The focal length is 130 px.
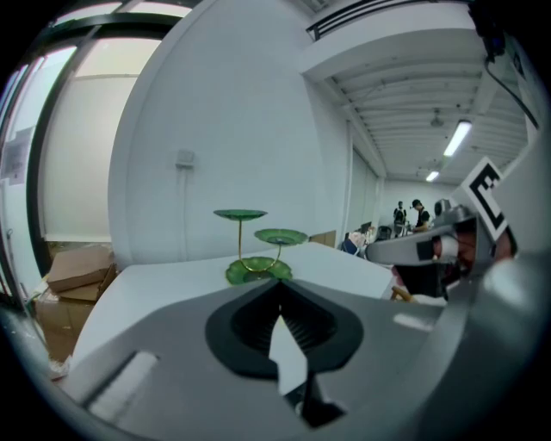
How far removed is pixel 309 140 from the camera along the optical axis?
3.605 ft

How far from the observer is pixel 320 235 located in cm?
141.4

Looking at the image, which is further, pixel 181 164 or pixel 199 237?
pixel 199 237

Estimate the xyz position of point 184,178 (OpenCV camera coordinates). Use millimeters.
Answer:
(-449, -182, 549)

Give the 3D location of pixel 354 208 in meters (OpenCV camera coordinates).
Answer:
(1.748, -0.154, 2.655)

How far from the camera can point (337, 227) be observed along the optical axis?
173.1cm

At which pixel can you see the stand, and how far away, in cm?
[254, 261], 55.0 cm

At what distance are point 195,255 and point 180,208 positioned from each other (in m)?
0.260

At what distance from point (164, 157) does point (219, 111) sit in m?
0.391

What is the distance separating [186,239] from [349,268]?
842mm

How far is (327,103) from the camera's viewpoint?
1254 mm

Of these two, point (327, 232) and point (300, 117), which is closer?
point (300, 117)

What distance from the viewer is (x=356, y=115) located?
162.0 cm

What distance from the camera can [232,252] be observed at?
0.766 metres

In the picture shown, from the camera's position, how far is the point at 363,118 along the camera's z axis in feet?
5.696

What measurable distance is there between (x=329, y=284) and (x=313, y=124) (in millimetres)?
1370

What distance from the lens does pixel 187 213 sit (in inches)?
22.80

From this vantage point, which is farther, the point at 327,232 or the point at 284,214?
the point at 327,232
